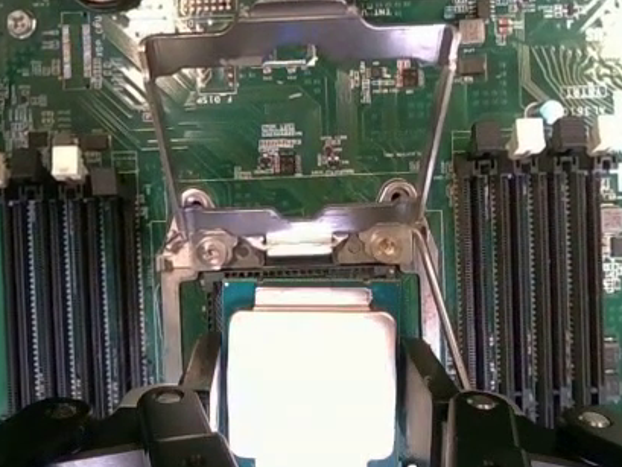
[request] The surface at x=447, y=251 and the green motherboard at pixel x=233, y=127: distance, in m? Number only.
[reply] 0.068
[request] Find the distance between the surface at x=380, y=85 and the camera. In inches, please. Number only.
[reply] 6.4
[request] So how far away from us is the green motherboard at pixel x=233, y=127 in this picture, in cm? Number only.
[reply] 16.2
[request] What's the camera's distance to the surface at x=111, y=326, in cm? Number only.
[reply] 16.3
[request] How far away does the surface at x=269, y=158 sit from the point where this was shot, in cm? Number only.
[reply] 16.4
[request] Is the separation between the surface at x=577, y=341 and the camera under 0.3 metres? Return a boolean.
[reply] true
